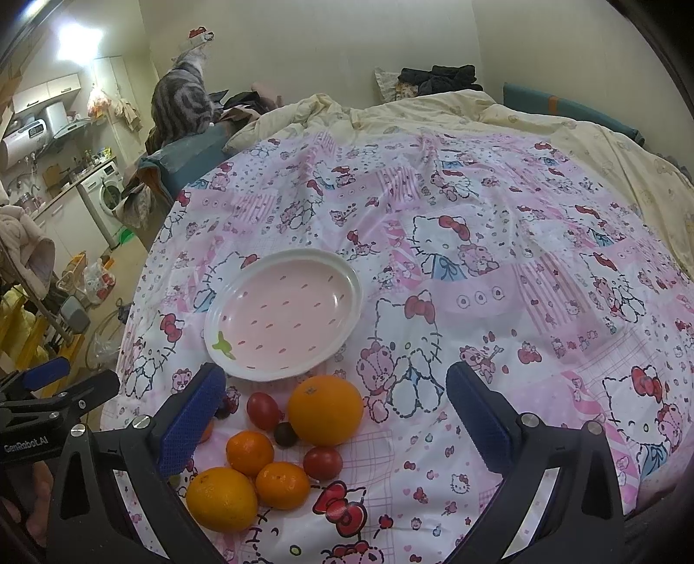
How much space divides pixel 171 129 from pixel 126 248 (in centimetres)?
199.3

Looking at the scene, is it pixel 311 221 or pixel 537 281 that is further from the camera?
pixel 311 221

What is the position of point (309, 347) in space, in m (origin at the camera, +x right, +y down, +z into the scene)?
(-0.029, 0.063, 0.285)

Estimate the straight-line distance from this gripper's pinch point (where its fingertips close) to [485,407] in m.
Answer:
0.07

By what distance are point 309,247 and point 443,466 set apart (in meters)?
0.33

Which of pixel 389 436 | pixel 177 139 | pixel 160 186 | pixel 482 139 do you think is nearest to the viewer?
pixel 389 436

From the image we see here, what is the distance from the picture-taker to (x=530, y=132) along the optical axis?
0.66 m

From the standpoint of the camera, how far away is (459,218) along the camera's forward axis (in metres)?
0.37

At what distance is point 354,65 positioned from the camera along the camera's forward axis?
3.806 ft

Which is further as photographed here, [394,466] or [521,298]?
[521,298]

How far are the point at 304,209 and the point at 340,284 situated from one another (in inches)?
7.78

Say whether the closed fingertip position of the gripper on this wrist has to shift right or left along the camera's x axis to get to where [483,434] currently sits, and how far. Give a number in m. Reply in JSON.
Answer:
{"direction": "right", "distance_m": 0.048}

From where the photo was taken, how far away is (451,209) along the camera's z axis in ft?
1.27

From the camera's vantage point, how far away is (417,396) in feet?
0.71

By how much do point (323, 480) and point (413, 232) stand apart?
33.1cm

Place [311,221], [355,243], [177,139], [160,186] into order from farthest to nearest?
[177,139] → [160,186] → [311,221] → [355,243]

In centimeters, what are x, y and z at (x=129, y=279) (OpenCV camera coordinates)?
(-143.9, -6.9, 145.8)

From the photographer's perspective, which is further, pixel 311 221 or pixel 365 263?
pixel 311 221

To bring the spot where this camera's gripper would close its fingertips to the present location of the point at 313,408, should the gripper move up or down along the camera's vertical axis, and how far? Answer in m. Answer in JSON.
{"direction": "down", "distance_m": 0.056}

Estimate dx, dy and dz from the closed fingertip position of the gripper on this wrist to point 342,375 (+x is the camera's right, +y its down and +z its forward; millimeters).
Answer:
(5, 48, 122)

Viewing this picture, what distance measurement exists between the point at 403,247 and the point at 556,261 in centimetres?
22.2

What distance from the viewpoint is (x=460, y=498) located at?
0.453 feet

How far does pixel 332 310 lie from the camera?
314 mm

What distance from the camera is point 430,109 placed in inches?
38.99

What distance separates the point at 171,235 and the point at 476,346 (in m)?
0.57

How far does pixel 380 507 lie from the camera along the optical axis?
5.53 inches

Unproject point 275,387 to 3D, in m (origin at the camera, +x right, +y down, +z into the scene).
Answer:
(-0.062, 0.100, 0.256)
